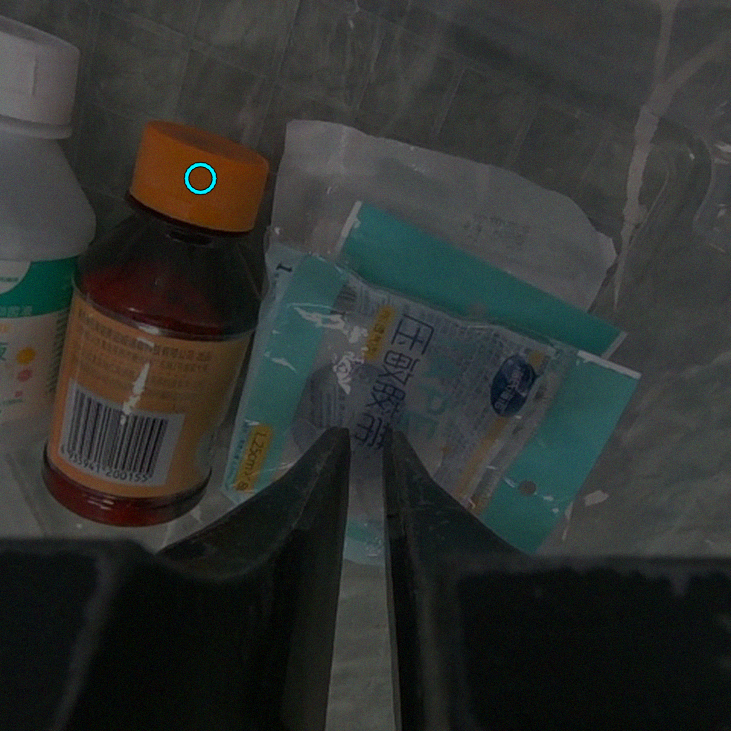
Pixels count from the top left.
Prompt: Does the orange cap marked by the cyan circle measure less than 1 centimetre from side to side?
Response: no

